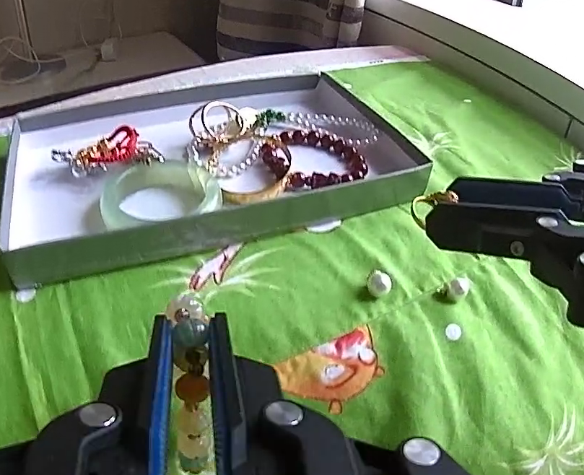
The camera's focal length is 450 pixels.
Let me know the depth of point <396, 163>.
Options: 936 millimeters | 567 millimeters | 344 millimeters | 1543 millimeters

344 millimeters

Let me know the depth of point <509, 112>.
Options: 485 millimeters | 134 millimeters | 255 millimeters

485 millimeters

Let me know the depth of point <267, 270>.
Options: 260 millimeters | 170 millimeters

260 millimeters

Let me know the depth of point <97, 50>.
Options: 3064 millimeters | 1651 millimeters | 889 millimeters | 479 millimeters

889 millimeters

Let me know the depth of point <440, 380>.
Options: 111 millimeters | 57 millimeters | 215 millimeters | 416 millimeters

215 millimeters

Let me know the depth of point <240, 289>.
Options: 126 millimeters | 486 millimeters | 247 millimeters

247 millimeters

